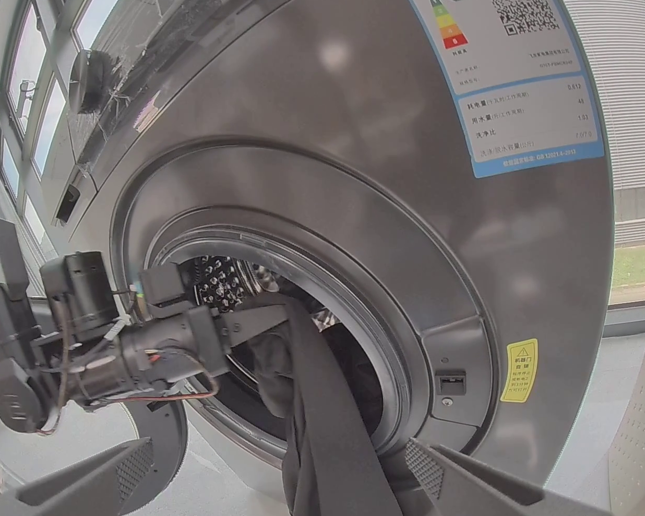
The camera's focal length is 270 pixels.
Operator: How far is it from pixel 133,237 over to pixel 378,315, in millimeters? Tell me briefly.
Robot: The Euclidean distance from pixel 133,237 to pixel 378,315 measures 254mm.
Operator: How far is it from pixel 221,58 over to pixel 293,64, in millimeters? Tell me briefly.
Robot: The Euclidean distance from pixel 221,58 to pixel 293,64 measures 45mm.
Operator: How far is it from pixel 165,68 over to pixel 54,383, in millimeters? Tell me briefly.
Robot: The Euclidean distance from pixel 165,68 to pixel 54,383 measures 254mm.
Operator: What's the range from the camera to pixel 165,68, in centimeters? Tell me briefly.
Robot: Pixel 165,68 has a depth from the camera of 14.1cm.
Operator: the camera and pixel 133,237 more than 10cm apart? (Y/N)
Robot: Y
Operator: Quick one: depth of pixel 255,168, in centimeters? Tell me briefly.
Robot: Measured from the camera, pixel 255,168 is 16.3cm away.
